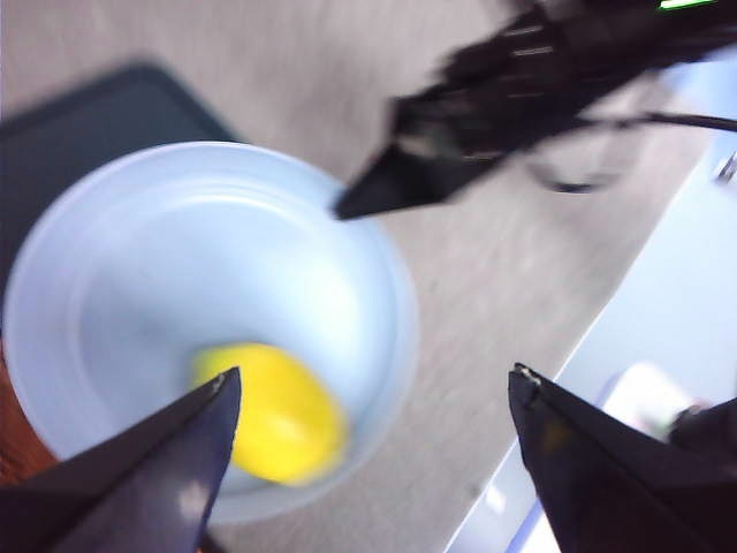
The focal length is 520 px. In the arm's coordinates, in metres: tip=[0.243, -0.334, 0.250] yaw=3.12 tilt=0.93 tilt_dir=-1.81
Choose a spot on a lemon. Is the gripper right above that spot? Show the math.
Lemon: at (290, 431)
Where the gripper would land: (273, 510)
Offset right in the picture ≈ -0.005 m, ignoring height (the point only appears right of the landing spot because of the viewpoint)
Offset up in the picture ≈ 0.024 m
Picture right, in the arm's axes = (cos(yaw), sin(yaw)) = (cos(3.12), sin(3.12)) = (-1.000, 0.022)
Picture up, in the arm's axes = (-sin(yaw), cos(yaw)) = (-0.022, -1.000)
Move = offset right × picture right + offset up × picture up = -0.005 × (-1.000, 0.022) + 0.024 × (-0.022, -1.000) = (0.004, -0.024) m
Goal = tip + move = (0.243, -0.334) + (0.004, -0.024) = (0.247, -0.358) m
Distance to move = √(0.004² + (-0.024)²) = 0.024 m
Lined up (within 0.02 m)? 0.024 ≥ 0.02, so no
